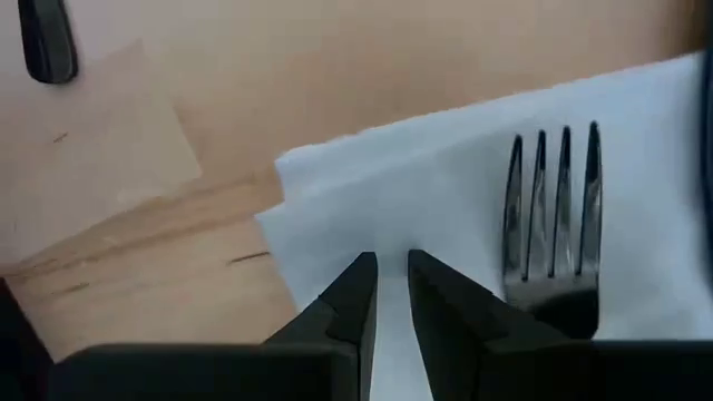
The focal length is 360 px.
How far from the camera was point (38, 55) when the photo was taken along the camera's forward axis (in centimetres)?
11.5

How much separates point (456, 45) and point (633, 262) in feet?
0.27

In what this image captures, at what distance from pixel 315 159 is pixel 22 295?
0.422 ft

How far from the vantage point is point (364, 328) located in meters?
0.07

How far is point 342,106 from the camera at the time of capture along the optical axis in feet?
0.36

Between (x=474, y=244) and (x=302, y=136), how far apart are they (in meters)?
0.06

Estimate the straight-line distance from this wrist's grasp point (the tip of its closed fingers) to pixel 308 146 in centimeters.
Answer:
4.5

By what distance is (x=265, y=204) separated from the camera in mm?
119

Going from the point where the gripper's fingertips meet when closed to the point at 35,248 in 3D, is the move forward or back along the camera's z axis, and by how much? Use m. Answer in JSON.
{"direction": "forward", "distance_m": 0.022}

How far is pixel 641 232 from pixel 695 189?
0.055ft

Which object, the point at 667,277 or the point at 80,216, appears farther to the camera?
the point at 80,216

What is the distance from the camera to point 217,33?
108mm

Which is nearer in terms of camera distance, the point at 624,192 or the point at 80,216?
the point at 624,192

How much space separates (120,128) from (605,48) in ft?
0.49

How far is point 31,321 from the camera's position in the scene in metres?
0.14

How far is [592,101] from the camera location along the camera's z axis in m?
0.10

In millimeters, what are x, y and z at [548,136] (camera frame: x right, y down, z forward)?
(54, -19, 102)

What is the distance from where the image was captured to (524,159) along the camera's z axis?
4.07 inches

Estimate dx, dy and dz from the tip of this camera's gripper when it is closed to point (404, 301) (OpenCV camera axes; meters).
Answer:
(0.004, 0.012, 0.005)

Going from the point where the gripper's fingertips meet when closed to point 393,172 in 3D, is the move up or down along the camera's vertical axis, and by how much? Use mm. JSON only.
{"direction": "up", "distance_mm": 28}

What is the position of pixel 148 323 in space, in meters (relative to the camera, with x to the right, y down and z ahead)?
(-0.079, 0.045, 0.134)

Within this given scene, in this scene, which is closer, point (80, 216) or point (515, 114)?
point (515, 114)

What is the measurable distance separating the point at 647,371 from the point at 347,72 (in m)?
0.10

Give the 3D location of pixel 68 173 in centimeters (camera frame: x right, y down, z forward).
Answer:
(-10.1, -1.1, 12.4)

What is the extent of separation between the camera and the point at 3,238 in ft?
0.43
